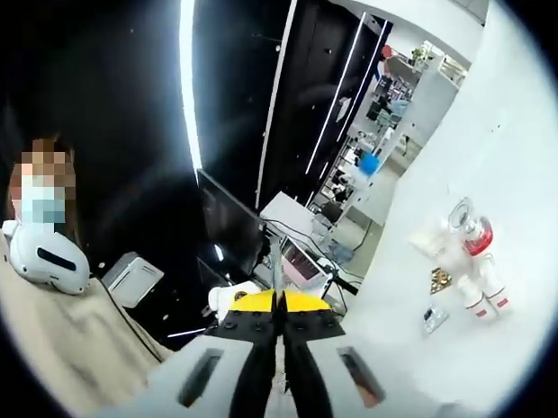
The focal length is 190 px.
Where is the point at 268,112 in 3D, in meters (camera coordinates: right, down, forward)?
(-0.162, -1.487, 2.661)

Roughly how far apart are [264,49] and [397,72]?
8.103 feet

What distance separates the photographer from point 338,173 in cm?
521.8

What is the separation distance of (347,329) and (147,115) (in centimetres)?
217.4

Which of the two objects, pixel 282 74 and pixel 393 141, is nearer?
pixel 393 141

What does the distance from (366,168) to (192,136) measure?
2418 mm

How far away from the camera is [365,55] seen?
3346 mm

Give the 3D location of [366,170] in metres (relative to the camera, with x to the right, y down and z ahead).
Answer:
(1.346, -0.593, 2.653)

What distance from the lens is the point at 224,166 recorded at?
2791mm

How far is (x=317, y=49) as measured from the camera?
7.757 ft

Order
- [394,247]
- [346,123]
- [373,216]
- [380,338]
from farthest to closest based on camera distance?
[346,123]
[373,216]
[394,247]
[380,338]

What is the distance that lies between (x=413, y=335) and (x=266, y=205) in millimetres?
4726

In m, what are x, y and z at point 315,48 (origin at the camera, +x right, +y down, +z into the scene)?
(0.615, -2.741, 2.311)

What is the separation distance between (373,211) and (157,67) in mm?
3459

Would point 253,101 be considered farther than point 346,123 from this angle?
No

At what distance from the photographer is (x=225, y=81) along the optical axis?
5.861 feet

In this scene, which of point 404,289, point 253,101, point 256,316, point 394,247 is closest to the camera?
point 256,316

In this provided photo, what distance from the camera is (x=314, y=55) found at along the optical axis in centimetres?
243.0

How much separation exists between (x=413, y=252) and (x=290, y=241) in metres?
0.459

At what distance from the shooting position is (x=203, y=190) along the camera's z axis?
75.0 cm

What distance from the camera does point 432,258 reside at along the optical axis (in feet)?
0.554

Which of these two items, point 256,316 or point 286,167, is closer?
point 256,316

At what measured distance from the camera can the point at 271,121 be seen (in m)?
2.936
